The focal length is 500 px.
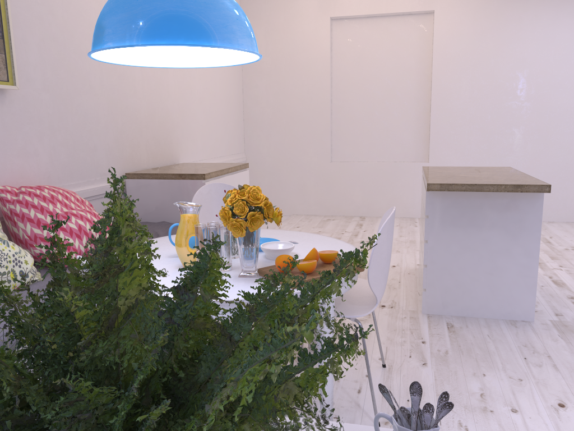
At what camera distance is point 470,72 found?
585cm

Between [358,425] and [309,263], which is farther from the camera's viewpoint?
[309,263]

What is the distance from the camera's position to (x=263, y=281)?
57 centimetres

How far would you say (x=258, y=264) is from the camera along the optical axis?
2032mm

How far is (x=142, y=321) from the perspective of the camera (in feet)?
1.26

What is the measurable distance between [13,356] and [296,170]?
6179 millimetres

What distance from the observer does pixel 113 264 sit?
37 centimetres

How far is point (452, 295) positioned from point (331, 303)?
4.99 ft

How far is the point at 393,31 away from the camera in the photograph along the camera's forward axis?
20.0ft

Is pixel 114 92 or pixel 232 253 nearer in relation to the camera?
pixel 232 253

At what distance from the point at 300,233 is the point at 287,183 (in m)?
4.05

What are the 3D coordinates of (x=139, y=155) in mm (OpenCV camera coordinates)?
(-1209, -489, 4069)

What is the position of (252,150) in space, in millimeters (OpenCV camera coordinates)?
(-461, -873, 6642)

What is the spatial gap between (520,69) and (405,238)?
2.43 meters

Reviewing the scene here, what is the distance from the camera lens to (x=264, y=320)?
455 millimetres

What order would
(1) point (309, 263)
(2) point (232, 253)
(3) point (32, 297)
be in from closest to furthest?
(3) point (32, 297), (1) point (309, 263), (2) point (232, 253)

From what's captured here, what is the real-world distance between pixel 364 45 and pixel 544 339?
176 inches

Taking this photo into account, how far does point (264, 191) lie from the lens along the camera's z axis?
6705 mm

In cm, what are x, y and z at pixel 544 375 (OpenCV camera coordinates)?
(122, 76, 236)

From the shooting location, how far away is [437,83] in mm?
5950

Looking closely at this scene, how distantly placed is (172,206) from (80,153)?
2.45 feet

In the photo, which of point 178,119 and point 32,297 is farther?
point 178,119

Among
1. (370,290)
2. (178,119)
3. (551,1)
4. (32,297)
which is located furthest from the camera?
(551,1)
